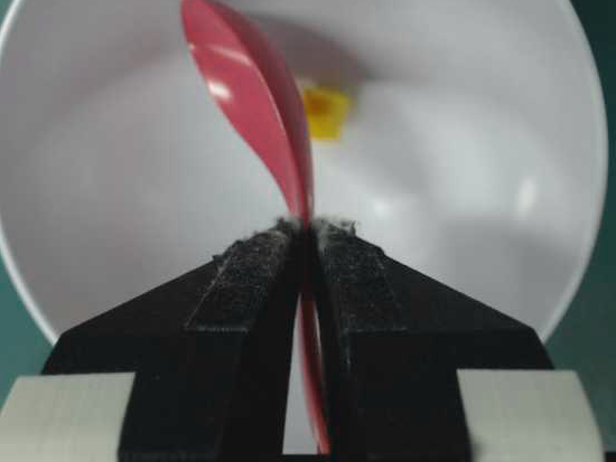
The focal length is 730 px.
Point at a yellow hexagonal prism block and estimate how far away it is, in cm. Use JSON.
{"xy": [324, 111], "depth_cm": 21.9}
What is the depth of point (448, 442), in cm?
7.3
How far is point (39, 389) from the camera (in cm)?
7.8
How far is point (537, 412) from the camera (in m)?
0.08
